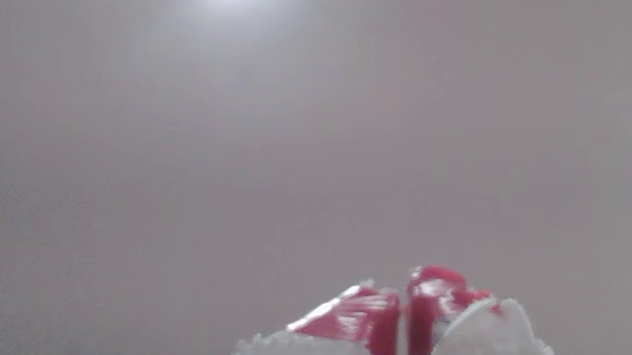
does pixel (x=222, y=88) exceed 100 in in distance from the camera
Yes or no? no
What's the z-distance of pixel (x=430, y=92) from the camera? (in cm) Looks like 161 cm.
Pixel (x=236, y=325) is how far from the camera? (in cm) 150 cm.
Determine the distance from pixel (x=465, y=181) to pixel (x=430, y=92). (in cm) Close to 18 cm.
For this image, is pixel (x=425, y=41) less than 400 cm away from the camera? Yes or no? yes
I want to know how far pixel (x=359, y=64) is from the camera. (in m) 1.60 m.
